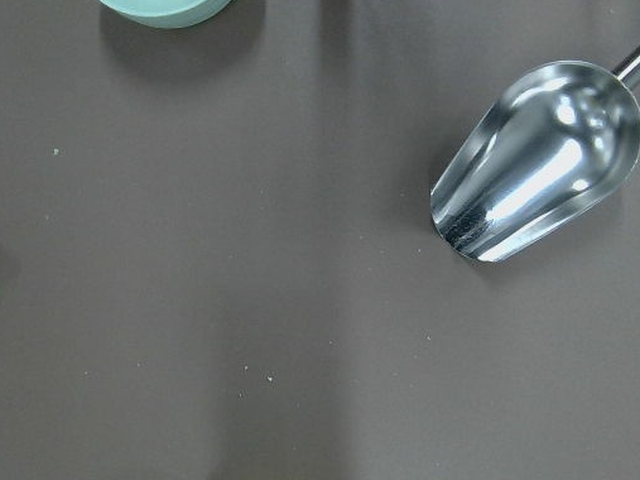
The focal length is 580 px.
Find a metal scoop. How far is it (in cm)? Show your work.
Location: (558, 143)
Edges: (558, 62), (630, 171)
Apparent span = √((630 - 558)² + (171 - 62)²) = 131 px
Real span ≈ 8.8 cm
Depth = focal length · real span / apparent span = 580 · 8.8 / 131 = 39.0 cm
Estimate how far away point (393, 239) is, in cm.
43.0
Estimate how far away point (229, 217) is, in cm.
44.4
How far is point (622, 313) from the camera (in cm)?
40.8
